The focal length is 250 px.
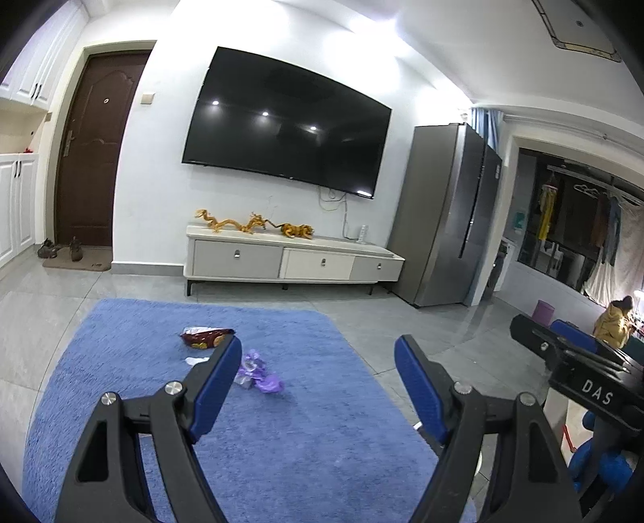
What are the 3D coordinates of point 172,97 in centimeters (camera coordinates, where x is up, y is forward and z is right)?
(114.4, 111.3, -95.9)

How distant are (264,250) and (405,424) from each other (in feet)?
4.507

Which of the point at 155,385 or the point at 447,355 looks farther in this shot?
the point at 447,355

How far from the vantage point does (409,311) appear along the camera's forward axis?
79.08 inches

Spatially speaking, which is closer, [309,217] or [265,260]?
[265,260]

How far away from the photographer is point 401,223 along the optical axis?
89.28 inches

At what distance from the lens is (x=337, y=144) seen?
1.725 meters

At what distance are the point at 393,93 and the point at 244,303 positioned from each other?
7.325 ft

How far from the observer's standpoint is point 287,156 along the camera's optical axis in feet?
5.260

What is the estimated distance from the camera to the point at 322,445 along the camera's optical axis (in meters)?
0.274

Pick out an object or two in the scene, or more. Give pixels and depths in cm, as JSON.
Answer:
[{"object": "purple wrapper", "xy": [257, 372], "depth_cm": 34.6}, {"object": "dark red snack bag", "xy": [205, 337], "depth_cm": 39.8}, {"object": "blue rug", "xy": [282, 422], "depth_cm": 29.9}]

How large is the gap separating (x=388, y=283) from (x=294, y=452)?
224.3 centimetres

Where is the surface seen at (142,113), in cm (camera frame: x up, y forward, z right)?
(103.5, 106.1, -115.5)

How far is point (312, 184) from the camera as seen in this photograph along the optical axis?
1.843 m

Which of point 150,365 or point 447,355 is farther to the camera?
point 447,355

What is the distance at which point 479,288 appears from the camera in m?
2.478

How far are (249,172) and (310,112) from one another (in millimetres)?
628

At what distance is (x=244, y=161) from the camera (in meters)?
1.483
